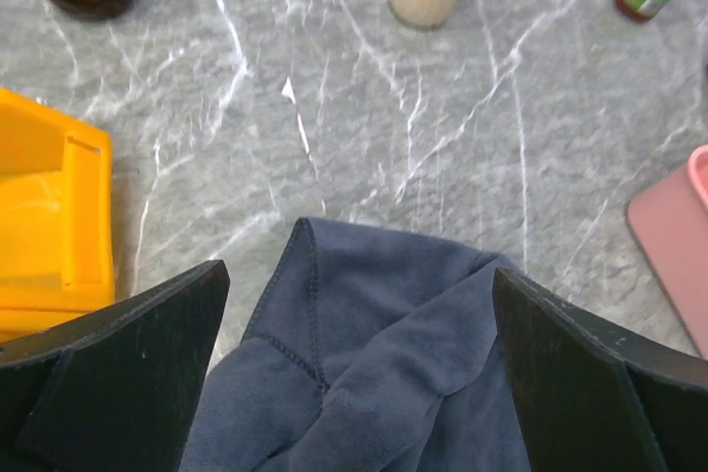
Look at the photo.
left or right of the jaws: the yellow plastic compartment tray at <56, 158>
From what I can see, left.
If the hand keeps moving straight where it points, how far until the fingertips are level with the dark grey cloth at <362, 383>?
1.3 centimeters from the fingertips.
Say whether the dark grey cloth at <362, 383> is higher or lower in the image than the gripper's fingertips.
In the image, the dark grey cloth at <362, 383> appears lower than the gripper's fingertips.
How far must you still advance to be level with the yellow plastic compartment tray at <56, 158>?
Around 13.6 centimeters forward.
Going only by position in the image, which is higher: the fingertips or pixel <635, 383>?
The fingertips are higher in the image.
